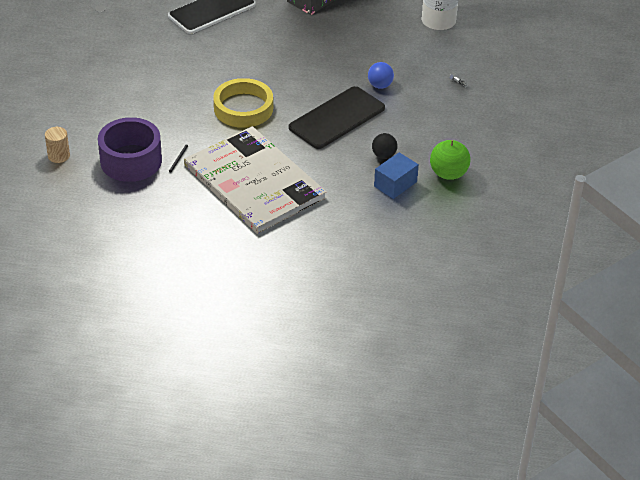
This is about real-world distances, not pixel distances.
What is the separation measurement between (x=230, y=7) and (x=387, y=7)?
0.275 metres

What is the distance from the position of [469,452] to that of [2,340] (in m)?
0.647

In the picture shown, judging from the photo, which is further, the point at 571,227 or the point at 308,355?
the point at 308,355

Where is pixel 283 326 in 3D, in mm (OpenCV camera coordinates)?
(-50, 119, 1999)

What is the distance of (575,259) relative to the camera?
6.905 feet

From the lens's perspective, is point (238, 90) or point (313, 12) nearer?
point (238, 90)

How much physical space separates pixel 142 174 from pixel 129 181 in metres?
0.023

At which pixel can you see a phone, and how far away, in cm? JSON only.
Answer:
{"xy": [207, 13], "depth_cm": 250.4}

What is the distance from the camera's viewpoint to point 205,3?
252.5 centimetres

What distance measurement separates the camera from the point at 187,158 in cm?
222.4

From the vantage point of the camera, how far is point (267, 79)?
2390 millimetres

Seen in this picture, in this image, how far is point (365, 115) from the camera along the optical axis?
231.6cm

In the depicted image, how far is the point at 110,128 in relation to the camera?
7.287ft

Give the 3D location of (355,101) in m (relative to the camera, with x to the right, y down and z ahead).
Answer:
(0.057, -0.223, 2.341)

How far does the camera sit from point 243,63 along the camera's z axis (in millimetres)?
2419

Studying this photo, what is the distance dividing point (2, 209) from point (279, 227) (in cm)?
41.3

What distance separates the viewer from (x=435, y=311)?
6.644 feet

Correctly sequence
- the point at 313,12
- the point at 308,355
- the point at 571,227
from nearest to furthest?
the point at 571,227
the point at 308,355
the point at 313,12
